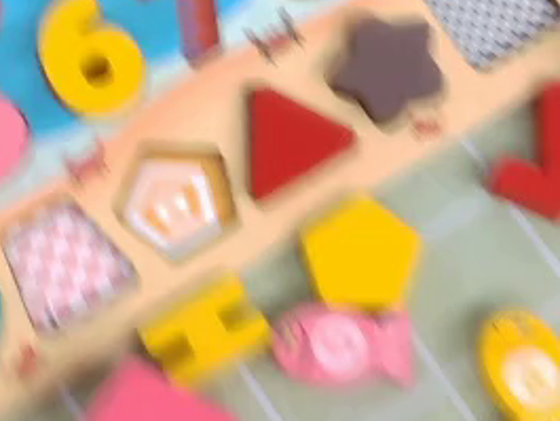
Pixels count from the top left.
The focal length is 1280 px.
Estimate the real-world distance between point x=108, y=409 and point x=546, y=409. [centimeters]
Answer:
Best guess: 12.9 centimeters.
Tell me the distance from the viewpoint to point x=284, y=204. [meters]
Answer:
Around 0.400 meters.
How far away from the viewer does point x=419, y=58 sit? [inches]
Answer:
Point x=419, y=58 sits about 16.2 inches away.
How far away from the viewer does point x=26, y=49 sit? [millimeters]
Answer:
It's 411 millimeters away.
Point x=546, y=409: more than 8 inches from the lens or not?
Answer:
Yes.
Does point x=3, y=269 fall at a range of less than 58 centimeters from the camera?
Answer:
Yes.
